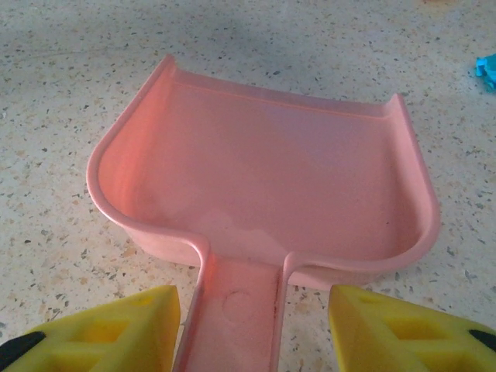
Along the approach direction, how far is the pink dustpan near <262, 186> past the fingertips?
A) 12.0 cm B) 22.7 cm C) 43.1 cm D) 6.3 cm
D)
